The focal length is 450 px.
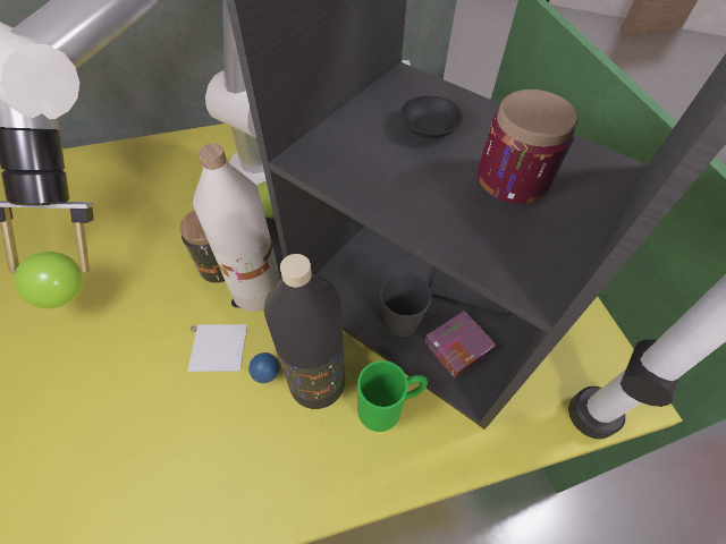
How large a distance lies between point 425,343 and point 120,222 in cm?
63.9

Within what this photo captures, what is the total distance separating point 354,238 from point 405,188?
1.133ft

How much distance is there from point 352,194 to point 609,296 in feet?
2.337

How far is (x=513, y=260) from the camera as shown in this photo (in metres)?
0.455

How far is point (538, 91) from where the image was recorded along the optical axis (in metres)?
0.462

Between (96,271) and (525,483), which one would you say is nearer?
(96,271)

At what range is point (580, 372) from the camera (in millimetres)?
715

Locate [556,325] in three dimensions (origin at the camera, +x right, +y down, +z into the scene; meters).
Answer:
(0.176, 0.049, 0.406)

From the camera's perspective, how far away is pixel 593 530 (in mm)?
1320

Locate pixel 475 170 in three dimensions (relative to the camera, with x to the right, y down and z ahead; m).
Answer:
(0.134, -0.121, 0.531)

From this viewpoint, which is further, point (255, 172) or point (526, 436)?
point (255, 172)

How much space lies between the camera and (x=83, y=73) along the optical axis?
3.204ft

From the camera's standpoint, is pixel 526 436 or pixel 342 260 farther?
pixel 342 260

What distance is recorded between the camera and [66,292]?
627mm

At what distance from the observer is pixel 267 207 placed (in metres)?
0.842

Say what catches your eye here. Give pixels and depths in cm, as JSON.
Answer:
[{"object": "box", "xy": [459, 343], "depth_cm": 69.6}, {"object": "bowl", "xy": [431, 116], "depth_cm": 58.3}, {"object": "bottle", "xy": [236, 229], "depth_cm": 59.6}, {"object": "ball", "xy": [263, 367], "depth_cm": 66.5}]

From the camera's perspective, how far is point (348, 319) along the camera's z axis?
750mm

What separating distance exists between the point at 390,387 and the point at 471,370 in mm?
134
